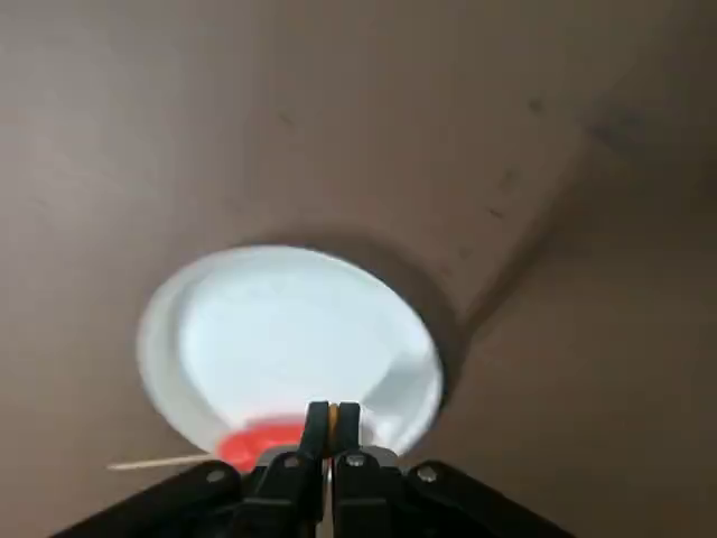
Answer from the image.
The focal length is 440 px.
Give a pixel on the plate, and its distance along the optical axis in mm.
(291,332), 272 mm

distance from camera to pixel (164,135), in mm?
Approx. 224 mm

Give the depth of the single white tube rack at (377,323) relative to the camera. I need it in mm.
I can't see the single white tube rack here.

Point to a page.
The camera can't see the page from here.

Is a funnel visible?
No

